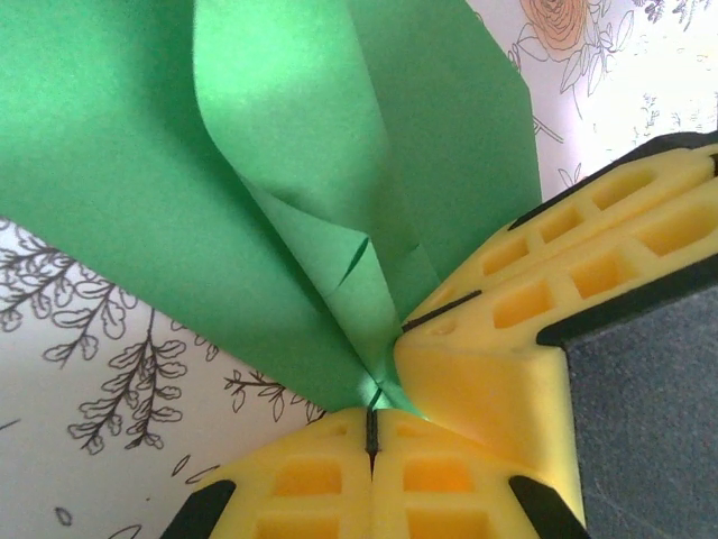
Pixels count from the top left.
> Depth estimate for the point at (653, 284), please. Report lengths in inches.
It's roughly 2 inches from the lens.
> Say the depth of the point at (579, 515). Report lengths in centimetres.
The camera is 6 centimetres from the point at (579, 515).
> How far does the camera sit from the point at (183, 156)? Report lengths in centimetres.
That's 7 centimetres.
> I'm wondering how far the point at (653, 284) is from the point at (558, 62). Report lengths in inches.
roughly 4 inches
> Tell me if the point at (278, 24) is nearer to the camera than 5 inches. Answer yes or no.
yes
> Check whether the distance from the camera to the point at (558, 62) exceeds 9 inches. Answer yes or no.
no
